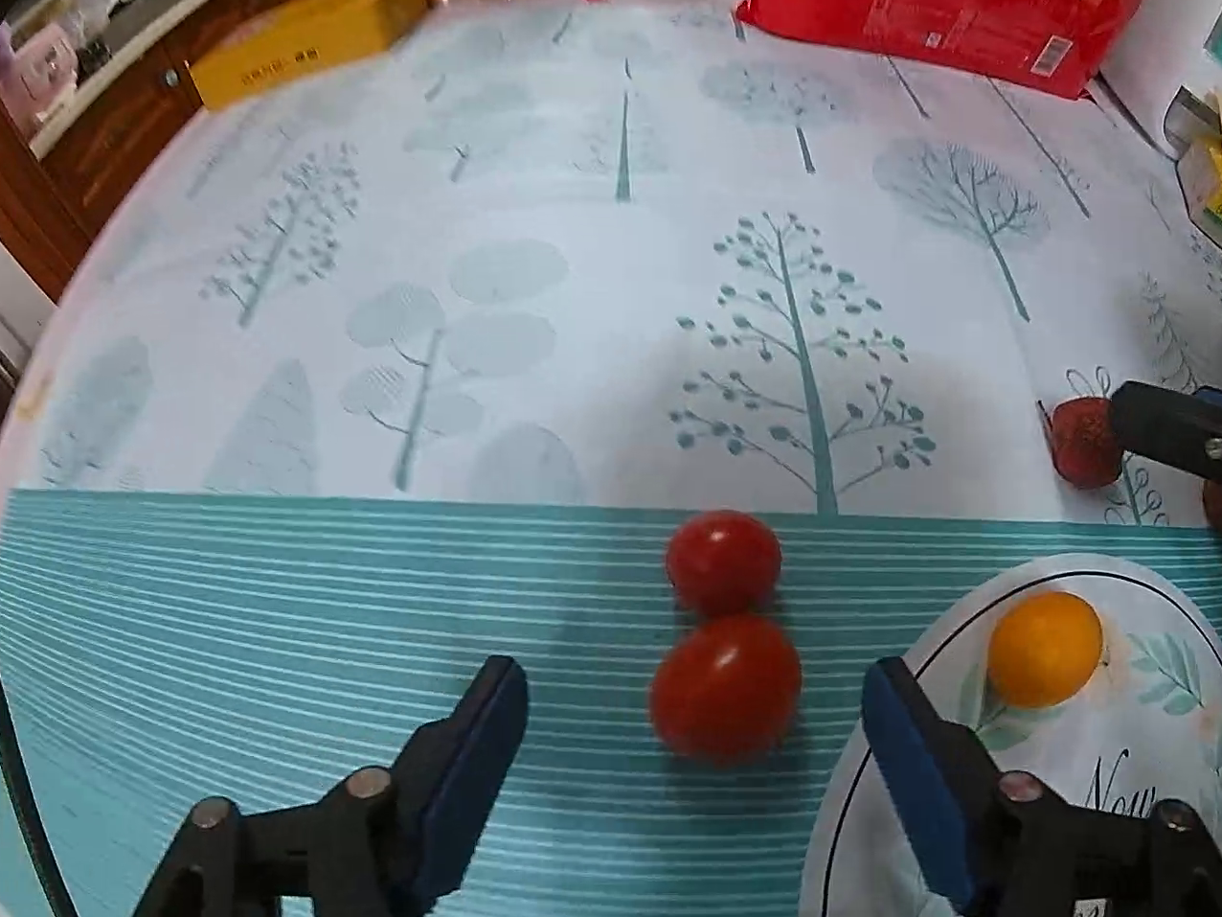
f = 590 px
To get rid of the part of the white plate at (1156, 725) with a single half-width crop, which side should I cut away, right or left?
right
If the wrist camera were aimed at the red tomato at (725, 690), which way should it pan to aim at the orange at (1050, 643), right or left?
right
